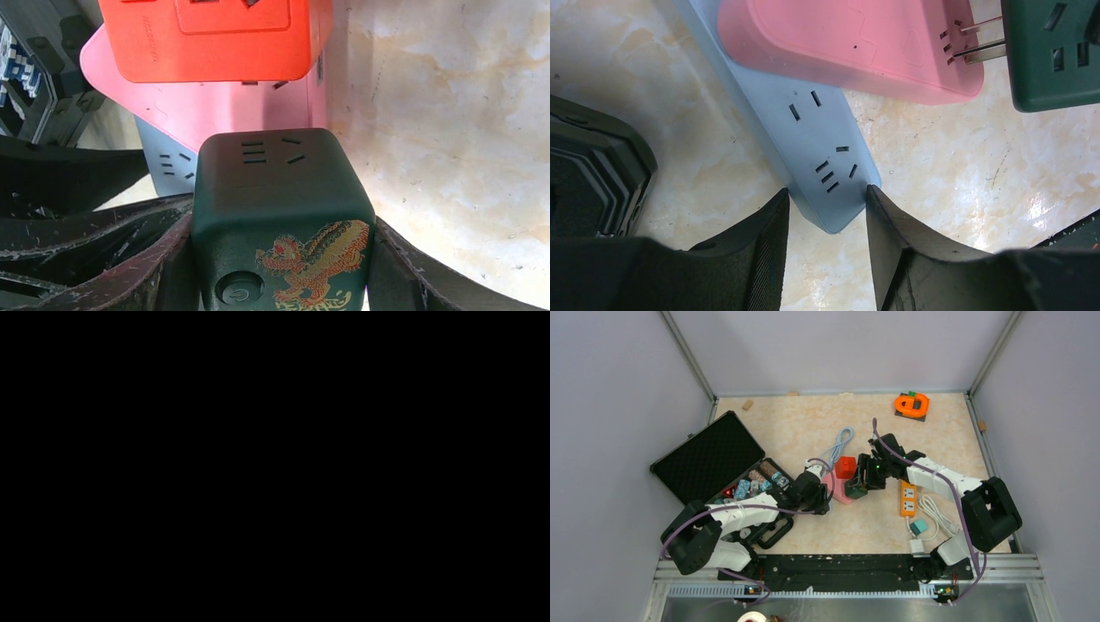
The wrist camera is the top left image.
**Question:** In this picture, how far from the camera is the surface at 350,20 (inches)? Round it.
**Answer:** 7 inches

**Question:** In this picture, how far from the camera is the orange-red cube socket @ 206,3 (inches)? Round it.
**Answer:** 4 inches

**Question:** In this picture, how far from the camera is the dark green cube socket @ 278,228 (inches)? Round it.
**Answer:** 4 inches

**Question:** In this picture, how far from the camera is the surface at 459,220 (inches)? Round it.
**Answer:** 7 inches

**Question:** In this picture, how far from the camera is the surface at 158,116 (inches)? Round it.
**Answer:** 8 inches

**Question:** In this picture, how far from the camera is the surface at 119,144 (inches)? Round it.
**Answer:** 14 inches

